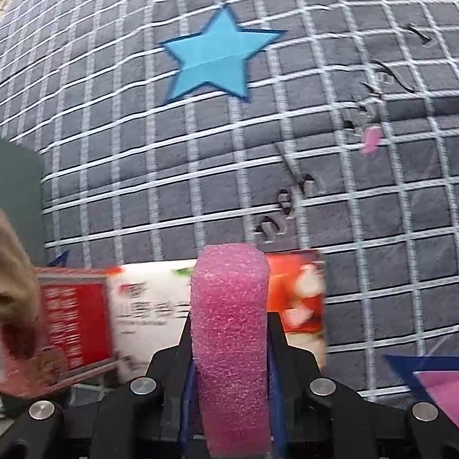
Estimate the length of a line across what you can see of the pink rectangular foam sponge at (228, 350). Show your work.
Actual size ≈ 2.2 cm
Edges: (192, 351), (266, 350)
Size in the image = √((266 − 192)² + (351 − 350)²) = 74 px
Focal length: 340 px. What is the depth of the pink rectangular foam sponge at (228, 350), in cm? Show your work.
Depth = focal length × actual size / size in the image = 340 × 2.2 / 74 = 10.1 cm
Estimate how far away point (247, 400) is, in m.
0.095
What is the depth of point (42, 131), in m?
0.361
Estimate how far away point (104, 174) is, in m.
0.324
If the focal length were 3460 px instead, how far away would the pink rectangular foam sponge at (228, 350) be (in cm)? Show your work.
Depth = focal length × actual size / size in the image = 3460 × 2.2 / 74 = 102.9 cm
